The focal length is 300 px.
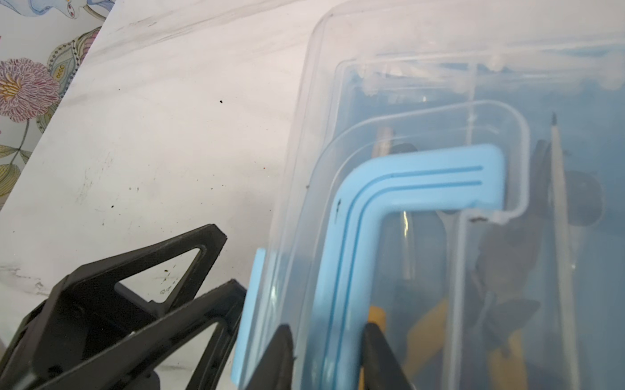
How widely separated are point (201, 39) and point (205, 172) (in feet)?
0.535

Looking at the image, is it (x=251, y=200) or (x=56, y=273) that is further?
(x=56, y=273)

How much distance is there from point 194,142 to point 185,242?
0.165 m

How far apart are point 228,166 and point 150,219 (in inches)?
4.18

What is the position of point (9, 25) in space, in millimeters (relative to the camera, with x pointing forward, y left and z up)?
(433, 434, 229)

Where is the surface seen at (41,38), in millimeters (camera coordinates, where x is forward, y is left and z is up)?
(464, 416, 227)

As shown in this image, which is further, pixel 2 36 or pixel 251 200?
pixel 2 36

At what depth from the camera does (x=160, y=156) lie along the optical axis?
34.0cm

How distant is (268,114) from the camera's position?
11.29 inches

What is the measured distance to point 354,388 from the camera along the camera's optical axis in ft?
0.298

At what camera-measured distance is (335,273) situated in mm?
98

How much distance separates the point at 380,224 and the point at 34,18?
0.617 m

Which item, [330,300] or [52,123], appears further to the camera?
[52,123]

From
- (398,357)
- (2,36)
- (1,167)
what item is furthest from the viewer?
(1,167)

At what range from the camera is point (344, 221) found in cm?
10.1

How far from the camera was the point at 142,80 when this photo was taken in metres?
0.387

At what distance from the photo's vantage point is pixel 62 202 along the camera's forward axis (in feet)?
1.312

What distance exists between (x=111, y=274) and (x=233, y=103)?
19.0cm

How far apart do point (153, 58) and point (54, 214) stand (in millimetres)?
228

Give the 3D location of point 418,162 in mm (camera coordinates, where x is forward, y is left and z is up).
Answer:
(96, -35, 10)

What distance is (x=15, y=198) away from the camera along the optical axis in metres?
0.452

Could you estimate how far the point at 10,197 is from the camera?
1.506ft

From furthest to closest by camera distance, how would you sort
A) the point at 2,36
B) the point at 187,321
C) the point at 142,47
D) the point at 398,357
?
the point at 2,36
the point at 142,47
the point at 398,357
the point at 187,321
